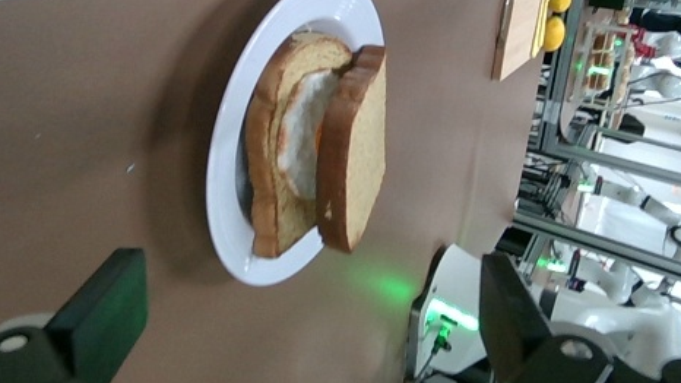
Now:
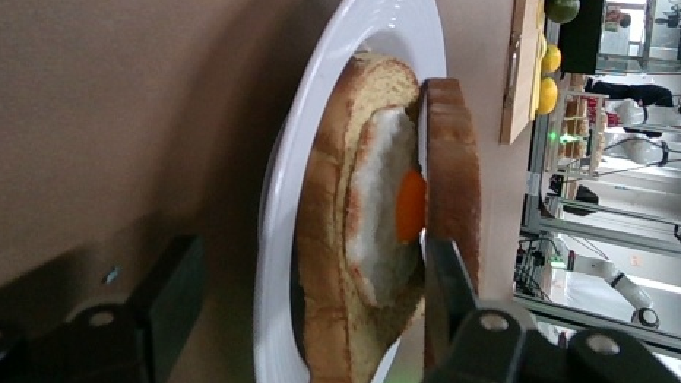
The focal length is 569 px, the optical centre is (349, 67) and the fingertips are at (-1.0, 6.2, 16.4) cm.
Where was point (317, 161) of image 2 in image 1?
[259, 107]
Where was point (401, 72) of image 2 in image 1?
[332, 45]
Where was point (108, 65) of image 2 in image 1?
[116, 63]
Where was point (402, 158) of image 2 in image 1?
[323, 105]
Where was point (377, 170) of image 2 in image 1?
[300, 114]
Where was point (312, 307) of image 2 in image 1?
[257, 195]
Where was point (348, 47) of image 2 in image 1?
[280, 36]
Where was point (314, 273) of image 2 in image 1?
[257, 175]
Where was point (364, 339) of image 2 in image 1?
[291, 217]
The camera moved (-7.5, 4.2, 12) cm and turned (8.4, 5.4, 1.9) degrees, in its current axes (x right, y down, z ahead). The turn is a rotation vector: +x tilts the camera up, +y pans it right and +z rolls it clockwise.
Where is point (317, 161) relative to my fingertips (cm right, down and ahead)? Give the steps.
Match in image 1: (259, 107)
Lens distortion: small
Corrected for the turn = (259, 107) rotated by (-8.4, -5.4, -1.9) degrees = (203, 198)
Disparity in x = 203 - 317 = -114 px
Pixels from centre = 203 - 349 = -146 px
Depth = (focal length * move right - pixels from centre * move ahead) / disparity = (569 * (-7.5) - (-146) * 12) / (-114) = (-4267.5 - (-1752)) / (-114) = -2515.5 / (-114) = 22.1 cm
Right of the camera = (x - centre x) * depth / focal length = (317 - 349) * 22.1 / 569 = -1.2 cm
Down from the camera = (y - centre y) * depth / focal length = (161 - 67) * 22.1 / 569 = 3.7 cm
From the fingertips = (right, down, depth) - fingertips = (-1.2, 3.7, 22.1) - (-1.0, 6.2, 16.4) = (-0.2, -2.5, 5.7) cm
Between the fingers? no
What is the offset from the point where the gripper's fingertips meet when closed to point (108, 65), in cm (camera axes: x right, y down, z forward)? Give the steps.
Match in image 1: (116, 63)
Lens distortion: small
Corrected for the turn = (116, 63) rotated by (-8.4, -5.4, -1.9) degrees = (49, 158)
Disparity in y = 158 - 65 = 93 px
Pixels from centre = 158 - 67 = 91 px
Depth = (focal length * move down - pixels from centre * move ahead) / disparity = (569 * 4.2 - 91 * 12) / 93 = (2389.8 - 1092) / 93 = 1297.8 / 93 = 14.0 cm
Right of the camera = (x - centre x) * depth / focal length = (108 - 349) * 14.0 / 569 = -5.9 cm
Down from the camera = (y - centre y) * depth / focal length = (65 - 67) * 14.0 / 569 = 0.0 cm
From the fingertips = (right, down, depth) - fingertips = (-5.9, 0.0, 14.0) - (-1.0, 6.2, 16.4) = (-4.9, -6.2, -2.4) cm
Between the fingers? no
